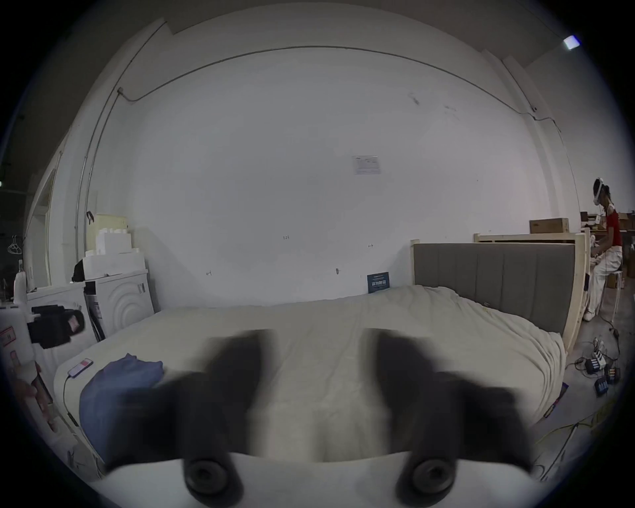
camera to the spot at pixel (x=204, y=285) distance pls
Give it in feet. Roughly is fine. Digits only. 4
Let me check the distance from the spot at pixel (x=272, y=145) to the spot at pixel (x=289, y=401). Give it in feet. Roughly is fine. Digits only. 5
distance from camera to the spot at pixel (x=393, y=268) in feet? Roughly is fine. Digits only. 5
